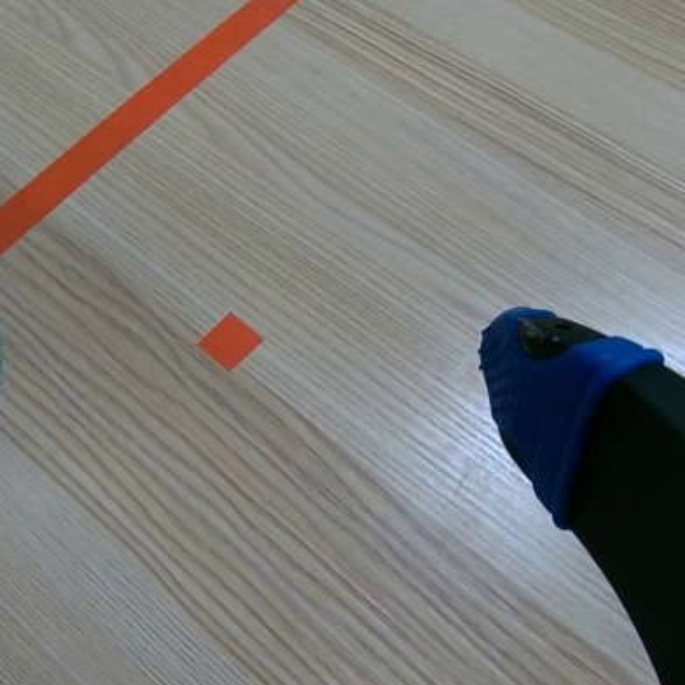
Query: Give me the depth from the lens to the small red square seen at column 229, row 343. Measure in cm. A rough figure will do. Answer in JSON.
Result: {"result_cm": 29}
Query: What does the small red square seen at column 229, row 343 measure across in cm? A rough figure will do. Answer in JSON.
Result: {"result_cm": 2}
